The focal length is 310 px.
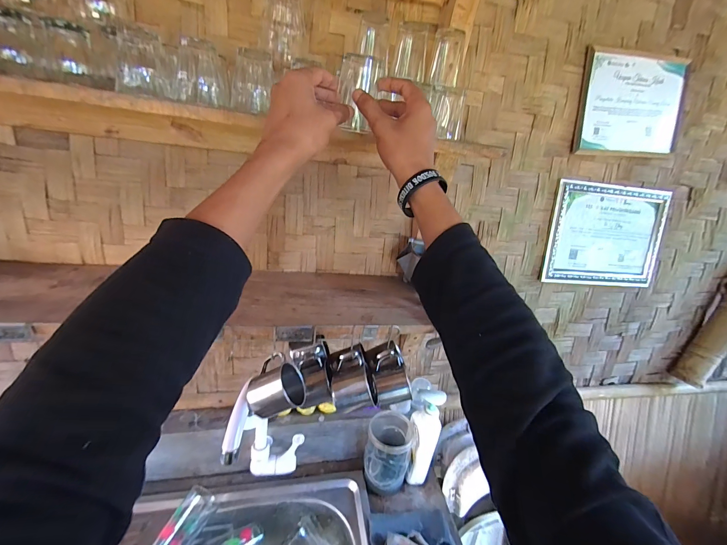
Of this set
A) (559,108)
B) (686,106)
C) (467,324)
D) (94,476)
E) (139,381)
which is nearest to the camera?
(94,476)

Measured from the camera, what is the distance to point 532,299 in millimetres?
814

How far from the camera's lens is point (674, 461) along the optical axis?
101.6 centimetres

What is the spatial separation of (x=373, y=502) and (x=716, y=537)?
129.8cm

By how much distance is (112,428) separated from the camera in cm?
16.5

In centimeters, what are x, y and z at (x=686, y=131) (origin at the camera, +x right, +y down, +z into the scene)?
(85.6, -37.4, 81.3)

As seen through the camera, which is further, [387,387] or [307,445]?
[307,445]

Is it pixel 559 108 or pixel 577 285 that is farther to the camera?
pixel 577 285

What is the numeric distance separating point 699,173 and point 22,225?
5.187ft

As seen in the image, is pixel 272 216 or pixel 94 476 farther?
pixel 272 216

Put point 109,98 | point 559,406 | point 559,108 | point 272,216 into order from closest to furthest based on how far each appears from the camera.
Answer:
point 559,406
point 109,98
point 272,216
point 559,108

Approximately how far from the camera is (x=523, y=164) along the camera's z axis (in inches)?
28.63

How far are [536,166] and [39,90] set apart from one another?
0.889m

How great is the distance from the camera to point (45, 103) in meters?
0.485

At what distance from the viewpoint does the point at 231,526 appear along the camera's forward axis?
24.46 inches

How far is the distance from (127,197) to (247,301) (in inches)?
12.46

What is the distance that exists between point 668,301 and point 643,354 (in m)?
0.174

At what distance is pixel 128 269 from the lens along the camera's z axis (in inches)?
8.18

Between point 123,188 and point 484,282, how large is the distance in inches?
26.13

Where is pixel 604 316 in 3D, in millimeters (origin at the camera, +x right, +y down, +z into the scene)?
(689, 127, 878)

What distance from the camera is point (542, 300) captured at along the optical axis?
0.822 metres

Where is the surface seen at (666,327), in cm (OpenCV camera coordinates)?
(92.6, 16.7, 93.6)

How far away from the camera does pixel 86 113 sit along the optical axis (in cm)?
50.7
